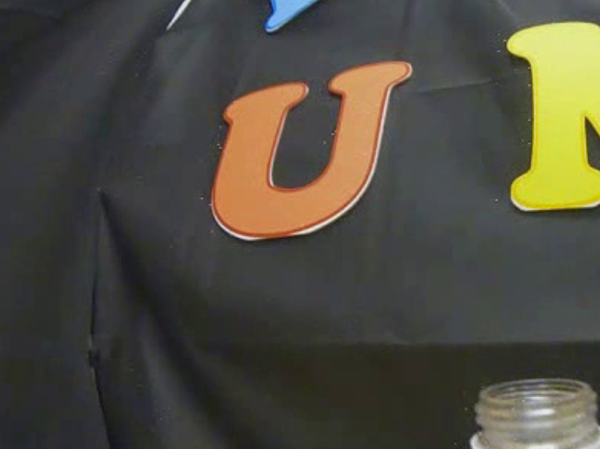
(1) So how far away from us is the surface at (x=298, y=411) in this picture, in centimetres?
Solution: Around 56.1 centimetres.
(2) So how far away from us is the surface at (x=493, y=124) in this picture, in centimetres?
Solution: Around 51.2 centimetres.
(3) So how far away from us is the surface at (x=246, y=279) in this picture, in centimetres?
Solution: Around 63.8 centimetres.
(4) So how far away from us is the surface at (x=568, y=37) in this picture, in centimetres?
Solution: Around 49.8 centimetres.
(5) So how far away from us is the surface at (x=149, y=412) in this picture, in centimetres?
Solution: Around 72.2 centimetres.
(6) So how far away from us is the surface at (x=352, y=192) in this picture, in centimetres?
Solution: Around 58.9 centimetres.
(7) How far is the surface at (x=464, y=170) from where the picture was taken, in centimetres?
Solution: Around 51.0 centimetres.
